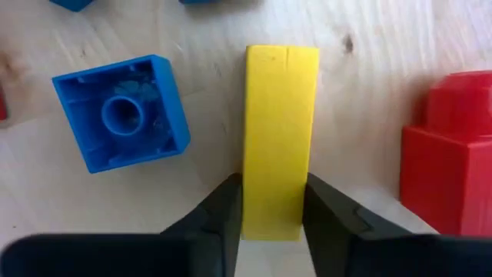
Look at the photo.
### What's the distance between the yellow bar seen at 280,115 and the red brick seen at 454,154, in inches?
Approx. 2 in

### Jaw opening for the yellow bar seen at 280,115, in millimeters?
Approx. 24 mm

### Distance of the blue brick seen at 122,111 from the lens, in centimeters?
Approx. 8 cm

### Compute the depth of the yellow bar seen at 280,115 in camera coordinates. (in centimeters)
Approx. 9 cm

